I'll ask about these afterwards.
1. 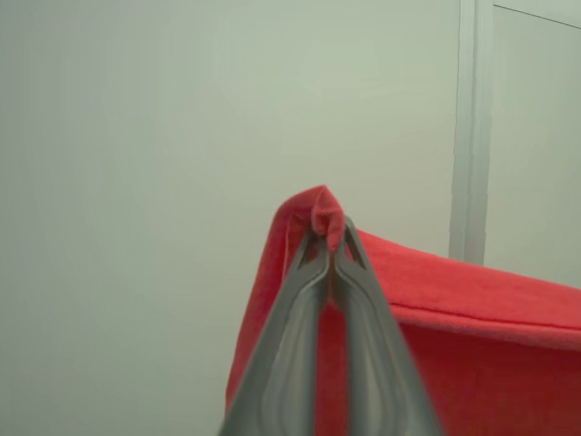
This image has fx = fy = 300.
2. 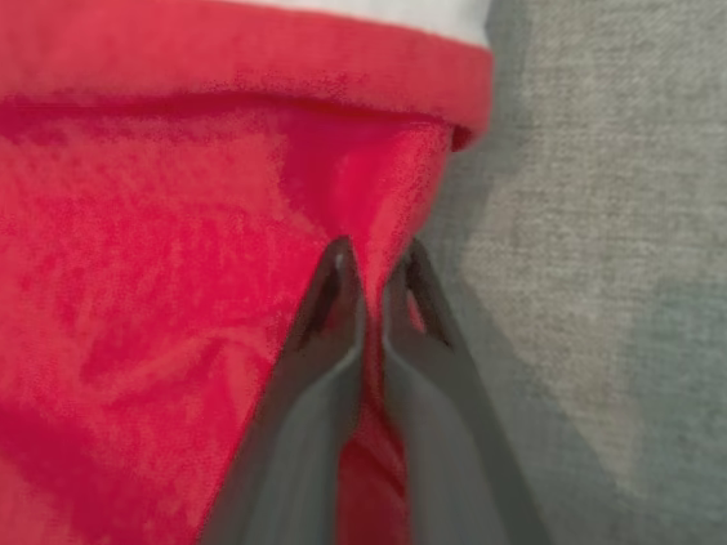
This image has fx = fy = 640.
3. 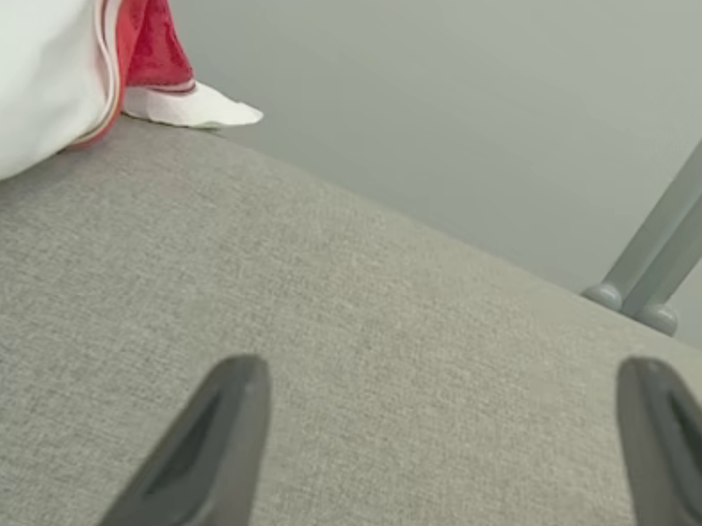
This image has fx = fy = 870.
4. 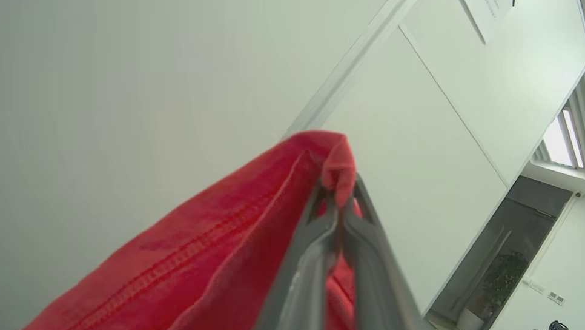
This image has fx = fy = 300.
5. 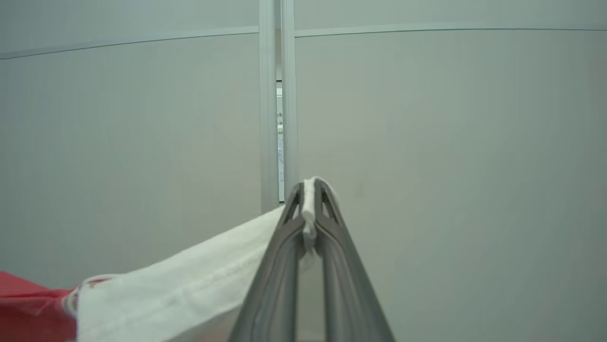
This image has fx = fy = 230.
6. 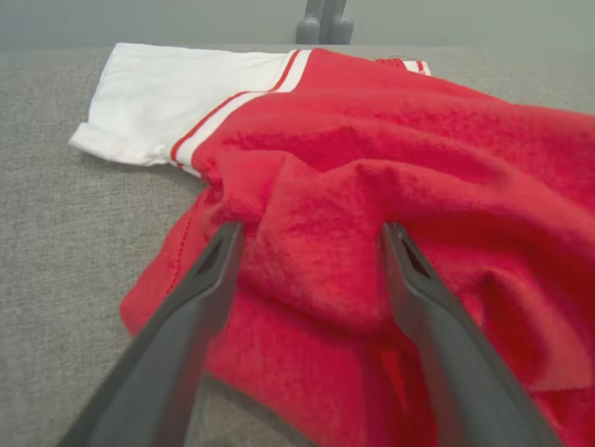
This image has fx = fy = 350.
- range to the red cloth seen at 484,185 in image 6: 0.104 m
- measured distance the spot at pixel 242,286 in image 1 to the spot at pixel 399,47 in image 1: 0.427 m
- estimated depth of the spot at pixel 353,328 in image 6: 0.103 m
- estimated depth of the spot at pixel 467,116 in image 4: 0.968 m
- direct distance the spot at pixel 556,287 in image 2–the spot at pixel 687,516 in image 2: 0.036 m
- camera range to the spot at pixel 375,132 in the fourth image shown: 0.847 m
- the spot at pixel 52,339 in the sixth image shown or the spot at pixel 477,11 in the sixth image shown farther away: The spot at pixel 477,11 in the sixth image shown
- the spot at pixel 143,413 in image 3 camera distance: 0.259 m
